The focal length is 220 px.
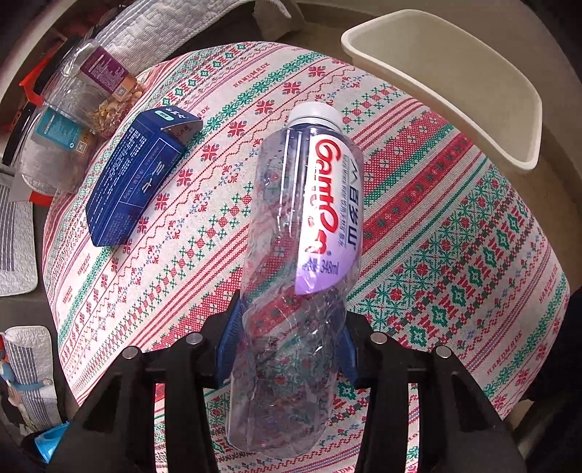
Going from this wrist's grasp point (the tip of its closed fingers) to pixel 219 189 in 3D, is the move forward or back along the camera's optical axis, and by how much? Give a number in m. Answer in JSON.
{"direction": "forward", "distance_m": 0.022}

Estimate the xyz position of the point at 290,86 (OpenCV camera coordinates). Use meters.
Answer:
(0.003, -0.127, 0.153)

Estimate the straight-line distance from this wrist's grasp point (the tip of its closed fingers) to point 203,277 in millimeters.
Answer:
59

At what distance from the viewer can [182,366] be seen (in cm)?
6.1

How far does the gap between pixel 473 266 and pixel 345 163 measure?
10.5 cm

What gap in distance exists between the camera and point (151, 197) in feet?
0.547

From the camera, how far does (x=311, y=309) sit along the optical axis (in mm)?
85

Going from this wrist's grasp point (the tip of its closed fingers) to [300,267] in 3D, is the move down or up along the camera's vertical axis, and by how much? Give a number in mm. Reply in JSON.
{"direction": "up", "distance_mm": 24}

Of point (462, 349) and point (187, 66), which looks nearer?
point (462, 349)

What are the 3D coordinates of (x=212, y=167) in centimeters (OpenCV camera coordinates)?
(-5.6, -5.6, 15.8)

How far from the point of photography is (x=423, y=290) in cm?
11.0

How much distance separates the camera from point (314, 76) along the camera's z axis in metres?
0.150

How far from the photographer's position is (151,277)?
0.517ft

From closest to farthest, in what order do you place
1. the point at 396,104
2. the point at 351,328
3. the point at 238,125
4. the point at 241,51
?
the point at 351,328, the point at 396,104, the point at 238,125, the point at 241,51

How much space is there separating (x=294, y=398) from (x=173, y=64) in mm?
343

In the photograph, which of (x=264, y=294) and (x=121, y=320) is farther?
(x=121, y=320)

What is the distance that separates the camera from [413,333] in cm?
10.8

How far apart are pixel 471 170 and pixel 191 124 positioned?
0.211 m

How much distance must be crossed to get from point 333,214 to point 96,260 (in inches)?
9.86

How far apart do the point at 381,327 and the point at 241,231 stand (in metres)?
0.104

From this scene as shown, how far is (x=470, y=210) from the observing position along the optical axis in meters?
0.108

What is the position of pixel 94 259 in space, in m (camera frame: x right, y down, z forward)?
(-0.216, 0.021, 0.183)

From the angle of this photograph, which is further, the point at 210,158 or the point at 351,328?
the point at 210,158

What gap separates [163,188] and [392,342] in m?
0.194

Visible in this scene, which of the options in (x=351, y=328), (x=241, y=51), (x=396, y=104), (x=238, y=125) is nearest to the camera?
(x=351, y=328)

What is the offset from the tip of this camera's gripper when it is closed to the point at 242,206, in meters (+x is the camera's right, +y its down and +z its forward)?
(-0.029, -0.057, 0.016)

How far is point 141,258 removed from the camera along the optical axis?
0.532 ft
